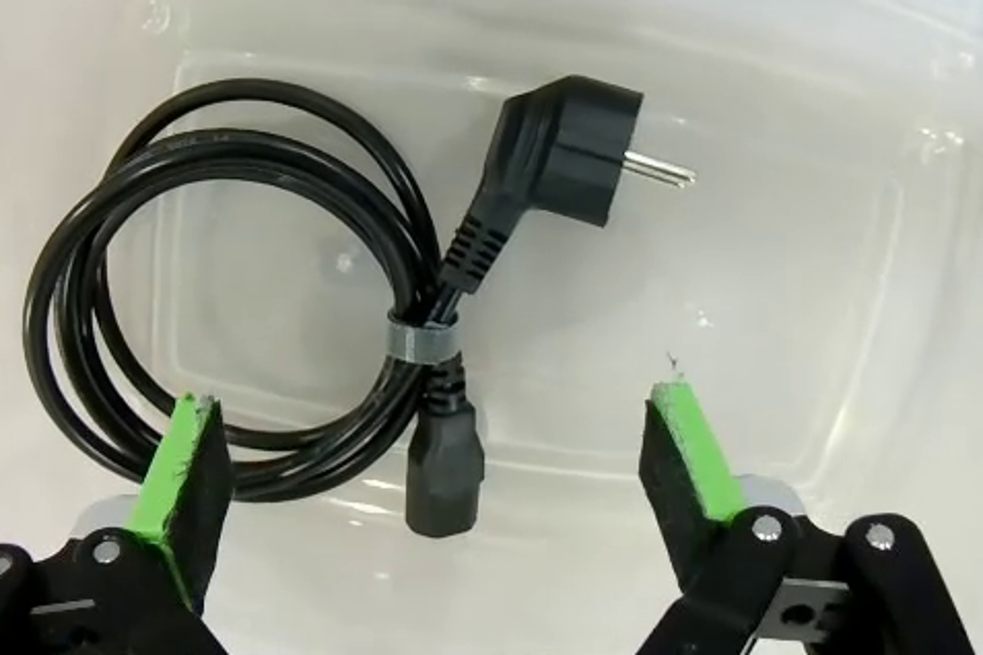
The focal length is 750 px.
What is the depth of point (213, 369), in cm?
24.4
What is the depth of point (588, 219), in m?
0.194
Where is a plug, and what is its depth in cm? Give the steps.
Position in the image: (559, 153)
Edges: (505, 103), (561, 215)
Apparent span = sqrt((561 - 505)**2 + (215 - 103)**2) = 125 px
Real span ~ 3.2 cm
Distance from the camera = focal length * real span / apparent span = 750 * 3.2 / 125 = 19.2 cm
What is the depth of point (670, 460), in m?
0.119
